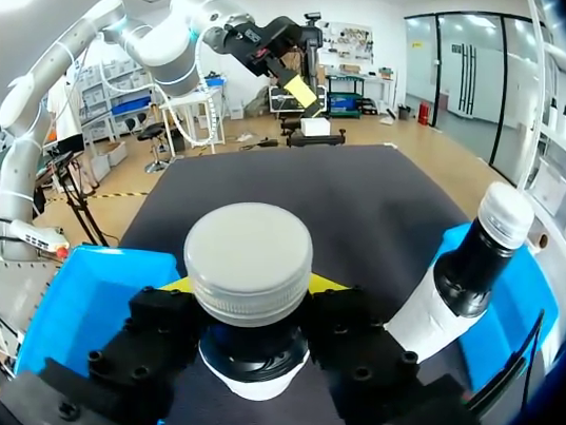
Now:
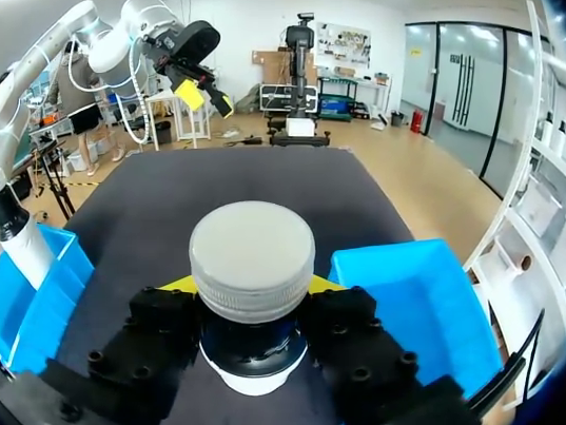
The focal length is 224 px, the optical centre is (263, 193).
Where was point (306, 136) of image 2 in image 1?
[322, 135]
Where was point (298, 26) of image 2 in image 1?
[306, 26]
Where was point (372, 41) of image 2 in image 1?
[374, 37]
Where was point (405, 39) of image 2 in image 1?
[405, 32]
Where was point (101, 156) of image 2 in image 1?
[114, 167]
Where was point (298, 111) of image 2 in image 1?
[314, 110]
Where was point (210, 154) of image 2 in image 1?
[268, 156]
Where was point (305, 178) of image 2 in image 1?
[370, 175]
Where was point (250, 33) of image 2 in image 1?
hidden
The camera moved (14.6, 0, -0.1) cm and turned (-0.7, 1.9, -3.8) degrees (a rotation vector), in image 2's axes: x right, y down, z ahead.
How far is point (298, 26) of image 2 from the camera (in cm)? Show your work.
Match in image 1: (306, 26)
Lens distortion: too large to triangulate
Estimated depth ≈ 184.9 cm
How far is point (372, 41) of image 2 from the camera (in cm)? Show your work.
Match in image 1: (374, 37)
Lens distortion: too large to triangulate
Estimated depth ≈ 325.3 cm
